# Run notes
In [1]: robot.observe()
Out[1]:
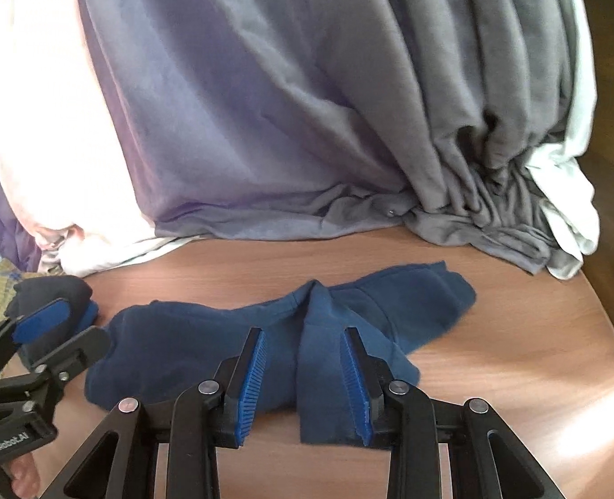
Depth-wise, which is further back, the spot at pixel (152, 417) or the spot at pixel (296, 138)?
The spot at pixel (296, 138), by depth.

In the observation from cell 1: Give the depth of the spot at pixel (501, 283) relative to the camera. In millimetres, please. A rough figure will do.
I'd estimate 301 mm.

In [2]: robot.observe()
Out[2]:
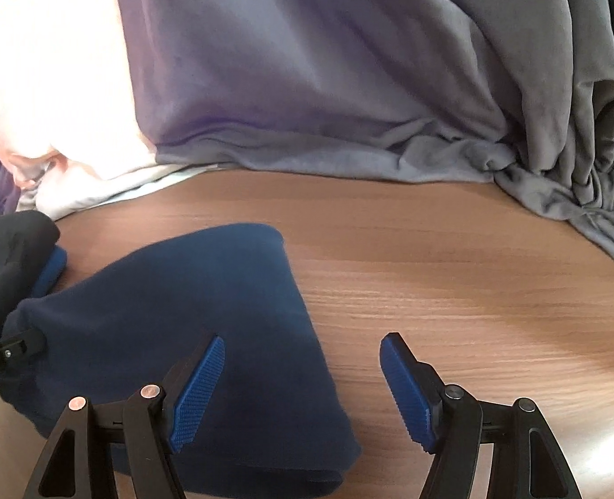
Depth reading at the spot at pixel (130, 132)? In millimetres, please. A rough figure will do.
I'd estimate 348 mm.

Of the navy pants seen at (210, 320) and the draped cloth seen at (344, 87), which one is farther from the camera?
Farther: the draped cloth

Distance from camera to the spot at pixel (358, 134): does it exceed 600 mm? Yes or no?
no

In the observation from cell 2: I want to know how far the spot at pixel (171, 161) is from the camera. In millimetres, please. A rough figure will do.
The camera is 357 mm from the spot at pixel (171, 161).

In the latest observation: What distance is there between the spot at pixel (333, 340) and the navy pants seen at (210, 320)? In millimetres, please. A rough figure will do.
Somewhere around 83 mm.

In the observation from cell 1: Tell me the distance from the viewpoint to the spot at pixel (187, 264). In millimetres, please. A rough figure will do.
Roughly 464 mm from the viewpoint.

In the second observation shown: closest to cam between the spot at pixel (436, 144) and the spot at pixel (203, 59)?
I'd say the spot at pixel (203, 59).

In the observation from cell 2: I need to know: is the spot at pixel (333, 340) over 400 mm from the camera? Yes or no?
no

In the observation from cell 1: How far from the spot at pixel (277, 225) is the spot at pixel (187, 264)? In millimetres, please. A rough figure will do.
Best guess: 179 mm.

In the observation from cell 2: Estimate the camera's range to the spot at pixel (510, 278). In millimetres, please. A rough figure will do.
Estimated at 193 mm.

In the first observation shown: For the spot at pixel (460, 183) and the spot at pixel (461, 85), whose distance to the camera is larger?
The spot at pixel (460, 183), I'd say.

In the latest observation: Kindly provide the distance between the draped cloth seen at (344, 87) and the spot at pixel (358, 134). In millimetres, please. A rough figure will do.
That's roughly 74 mm.

